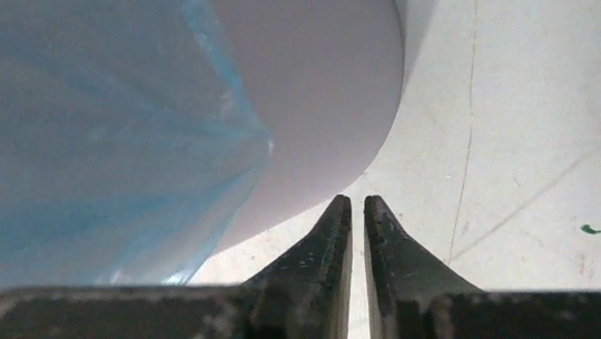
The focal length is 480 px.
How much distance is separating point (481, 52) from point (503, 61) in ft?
0.043

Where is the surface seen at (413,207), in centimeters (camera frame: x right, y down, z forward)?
(6.7, 2.2, 27.8)

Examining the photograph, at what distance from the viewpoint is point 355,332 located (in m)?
0.310

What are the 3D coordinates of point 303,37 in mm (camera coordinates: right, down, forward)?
(1, -50, 182)

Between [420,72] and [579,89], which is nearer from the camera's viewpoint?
[579,89]

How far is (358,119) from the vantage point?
0.240 m

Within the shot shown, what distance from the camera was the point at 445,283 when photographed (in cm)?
8.0

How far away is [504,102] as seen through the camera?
0.791 ft

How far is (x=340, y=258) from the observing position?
97mm

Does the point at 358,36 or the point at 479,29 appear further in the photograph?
the point at 479,29

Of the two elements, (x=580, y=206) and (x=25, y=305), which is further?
(x=580, y=206)

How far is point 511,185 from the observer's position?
0.801ft

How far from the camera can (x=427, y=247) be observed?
275 mm

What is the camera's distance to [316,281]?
8.2 centimetres

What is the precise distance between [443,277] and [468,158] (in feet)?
0.612

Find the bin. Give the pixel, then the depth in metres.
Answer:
(305, 48), 0.184 metres

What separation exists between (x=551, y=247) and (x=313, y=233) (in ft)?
0.594

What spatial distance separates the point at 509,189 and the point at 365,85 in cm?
9.5
